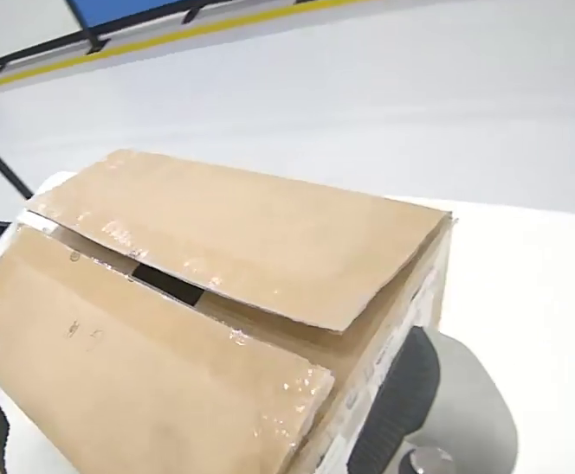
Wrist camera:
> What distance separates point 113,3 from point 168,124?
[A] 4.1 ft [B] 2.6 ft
A
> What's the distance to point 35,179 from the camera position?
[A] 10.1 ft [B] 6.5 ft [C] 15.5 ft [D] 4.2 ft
B
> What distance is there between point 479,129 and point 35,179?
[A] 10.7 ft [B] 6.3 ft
B
